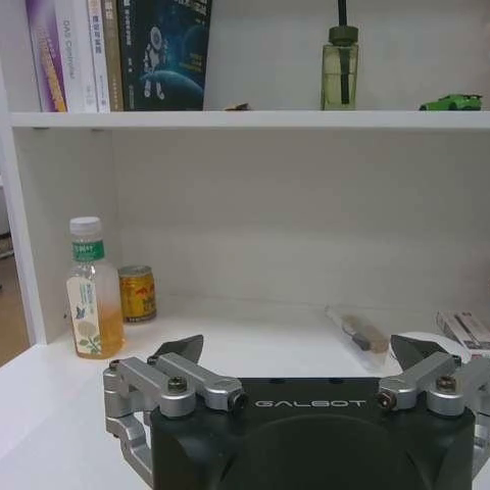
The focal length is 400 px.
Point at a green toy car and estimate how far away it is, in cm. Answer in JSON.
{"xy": [451, 102], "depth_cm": 49.4}
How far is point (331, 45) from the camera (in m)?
0.53
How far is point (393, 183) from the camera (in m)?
0.71
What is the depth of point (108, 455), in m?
0.40
